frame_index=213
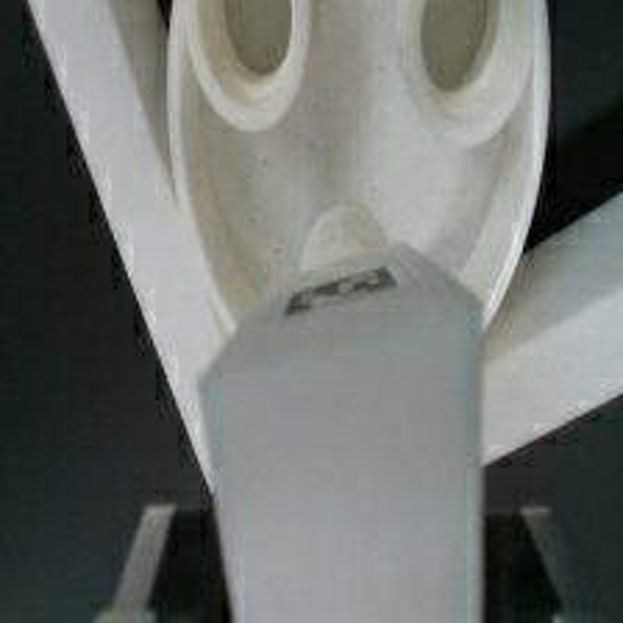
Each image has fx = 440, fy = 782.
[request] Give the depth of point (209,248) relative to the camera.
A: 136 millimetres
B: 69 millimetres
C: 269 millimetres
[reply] A
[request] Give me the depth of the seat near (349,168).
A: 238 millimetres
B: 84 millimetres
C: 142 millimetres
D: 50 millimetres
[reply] C
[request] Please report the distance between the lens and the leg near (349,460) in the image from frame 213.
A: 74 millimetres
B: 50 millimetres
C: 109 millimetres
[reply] B
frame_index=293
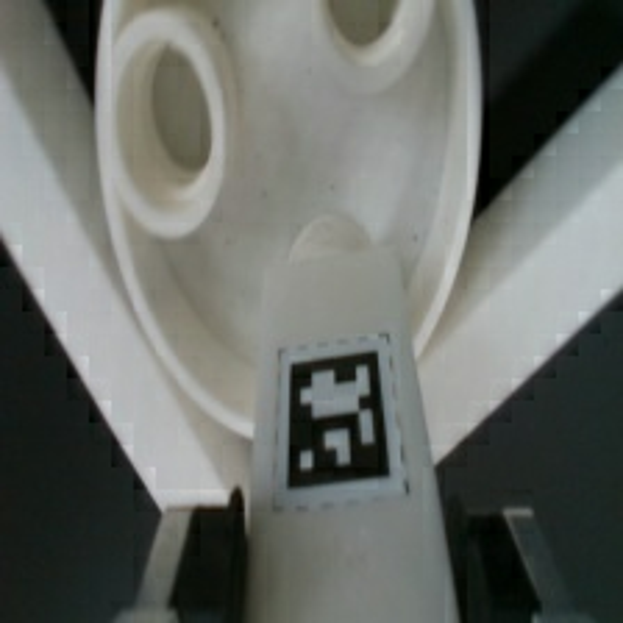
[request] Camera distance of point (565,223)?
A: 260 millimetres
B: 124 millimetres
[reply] B
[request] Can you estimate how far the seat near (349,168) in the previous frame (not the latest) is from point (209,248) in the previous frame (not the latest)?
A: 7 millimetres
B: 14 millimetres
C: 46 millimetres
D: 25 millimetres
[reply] C
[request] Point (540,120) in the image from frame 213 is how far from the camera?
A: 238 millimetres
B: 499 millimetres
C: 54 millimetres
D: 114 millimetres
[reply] D
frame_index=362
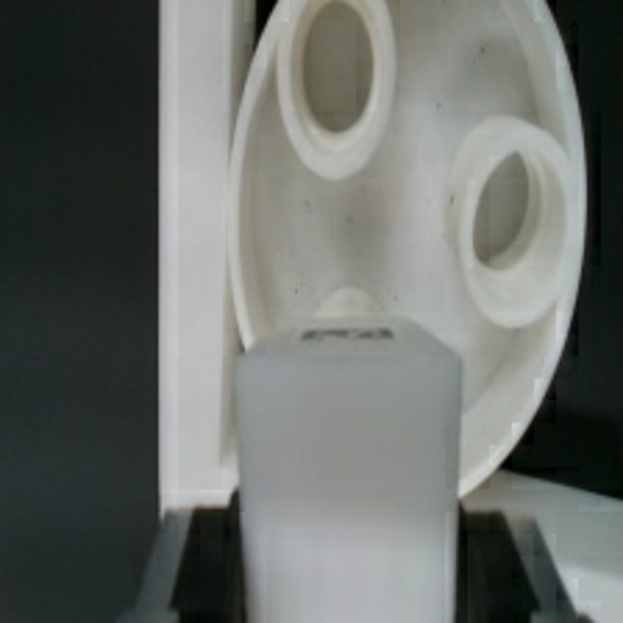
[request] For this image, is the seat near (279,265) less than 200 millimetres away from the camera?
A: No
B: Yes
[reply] B
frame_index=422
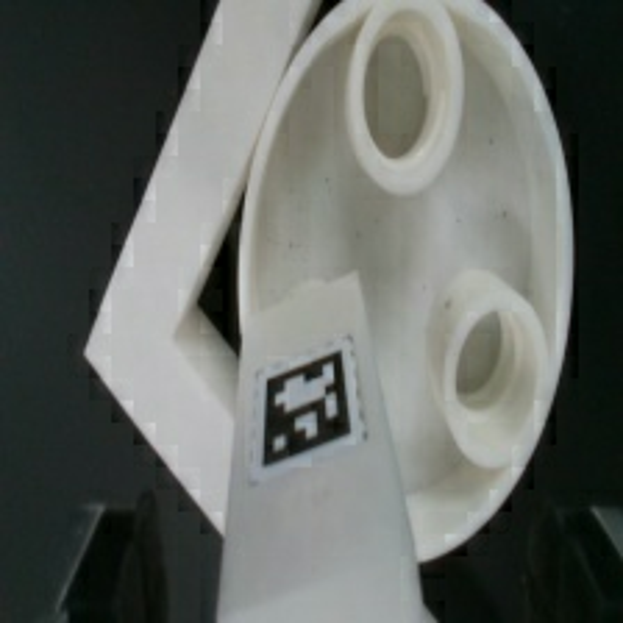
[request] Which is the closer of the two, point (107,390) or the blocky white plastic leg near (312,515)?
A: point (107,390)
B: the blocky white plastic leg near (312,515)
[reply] B
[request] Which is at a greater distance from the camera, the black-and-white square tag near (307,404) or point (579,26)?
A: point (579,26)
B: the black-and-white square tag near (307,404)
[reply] A
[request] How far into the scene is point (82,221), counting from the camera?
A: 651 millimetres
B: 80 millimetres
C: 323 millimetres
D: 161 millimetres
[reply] D
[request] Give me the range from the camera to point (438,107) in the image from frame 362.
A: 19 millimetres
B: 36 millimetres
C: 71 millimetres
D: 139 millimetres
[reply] D
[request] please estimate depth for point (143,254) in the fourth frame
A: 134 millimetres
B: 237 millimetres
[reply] A
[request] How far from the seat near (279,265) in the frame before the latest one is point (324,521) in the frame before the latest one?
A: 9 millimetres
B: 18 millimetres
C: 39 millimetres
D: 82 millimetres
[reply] D
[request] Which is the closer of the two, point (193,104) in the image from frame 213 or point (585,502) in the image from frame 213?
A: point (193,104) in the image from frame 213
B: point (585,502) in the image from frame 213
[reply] A
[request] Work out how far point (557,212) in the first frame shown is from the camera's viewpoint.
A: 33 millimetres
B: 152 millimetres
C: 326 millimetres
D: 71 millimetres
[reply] B
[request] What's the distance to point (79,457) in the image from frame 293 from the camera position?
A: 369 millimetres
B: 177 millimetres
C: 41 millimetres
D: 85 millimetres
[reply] B
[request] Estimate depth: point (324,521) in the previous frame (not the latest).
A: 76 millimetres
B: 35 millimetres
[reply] A
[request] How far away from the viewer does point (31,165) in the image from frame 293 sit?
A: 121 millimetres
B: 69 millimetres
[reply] A
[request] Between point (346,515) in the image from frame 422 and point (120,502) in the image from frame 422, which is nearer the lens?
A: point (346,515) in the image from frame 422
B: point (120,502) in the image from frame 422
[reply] A
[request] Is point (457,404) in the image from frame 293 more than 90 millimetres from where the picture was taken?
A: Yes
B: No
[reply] A
